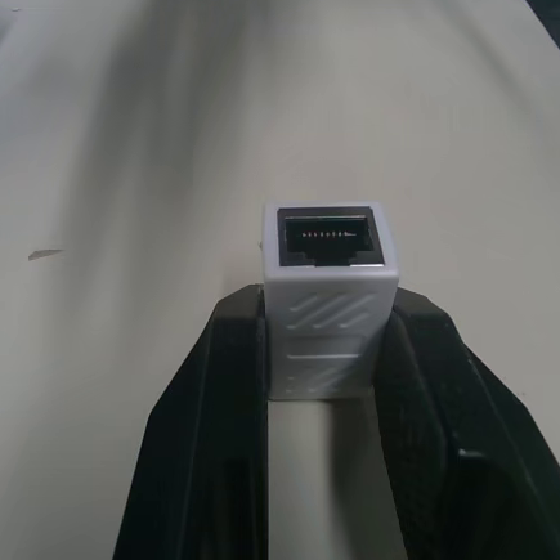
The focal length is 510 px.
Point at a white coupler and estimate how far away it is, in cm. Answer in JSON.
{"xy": [327, 287], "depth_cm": 7.7}
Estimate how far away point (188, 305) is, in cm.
11.2
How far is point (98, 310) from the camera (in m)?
0.11
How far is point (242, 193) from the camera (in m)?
0.14
